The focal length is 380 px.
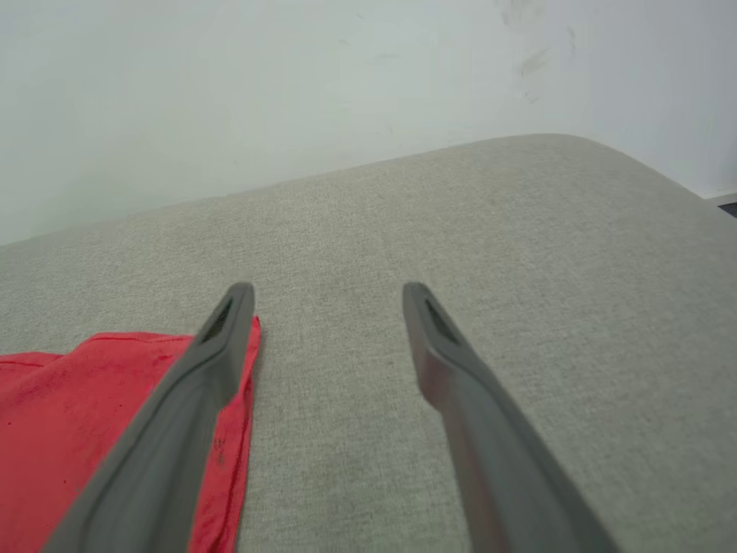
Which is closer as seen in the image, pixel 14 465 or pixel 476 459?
pixel 476 459

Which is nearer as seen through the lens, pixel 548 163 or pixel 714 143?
pixel 548 163

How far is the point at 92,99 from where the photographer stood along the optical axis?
451 mm

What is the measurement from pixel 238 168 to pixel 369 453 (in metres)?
0.495

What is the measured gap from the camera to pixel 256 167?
55.4 cm

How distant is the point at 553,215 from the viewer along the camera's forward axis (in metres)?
0.286

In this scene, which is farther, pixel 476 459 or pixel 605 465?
pixel 605 465

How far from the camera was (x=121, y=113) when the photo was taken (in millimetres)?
470

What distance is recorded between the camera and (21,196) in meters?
0.509

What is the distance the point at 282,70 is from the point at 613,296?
456 millimetres

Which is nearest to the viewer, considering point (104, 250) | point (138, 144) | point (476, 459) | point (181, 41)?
point (476, 459)

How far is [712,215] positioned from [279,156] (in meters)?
0.481

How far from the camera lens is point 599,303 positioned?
0.221m

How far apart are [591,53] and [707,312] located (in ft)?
1.585

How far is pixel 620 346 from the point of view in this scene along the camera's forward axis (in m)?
0.201

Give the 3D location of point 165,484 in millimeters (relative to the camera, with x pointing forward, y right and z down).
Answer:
(56, -32, 33)

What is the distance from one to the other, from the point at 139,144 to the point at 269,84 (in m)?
0.208

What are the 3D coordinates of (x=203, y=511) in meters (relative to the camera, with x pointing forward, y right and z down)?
(0.147, -0.068, 0.098)

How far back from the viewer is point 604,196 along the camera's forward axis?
303mm

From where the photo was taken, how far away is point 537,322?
0.214 m

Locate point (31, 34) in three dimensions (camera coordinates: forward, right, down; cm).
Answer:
(39.4, -41.0, -29.7)

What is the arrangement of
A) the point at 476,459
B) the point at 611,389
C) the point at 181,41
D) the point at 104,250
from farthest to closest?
the point at 181,41 > the point at 104,250 > the point at 611,389 > the point at 476,459

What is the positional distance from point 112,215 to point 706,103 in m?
0.959
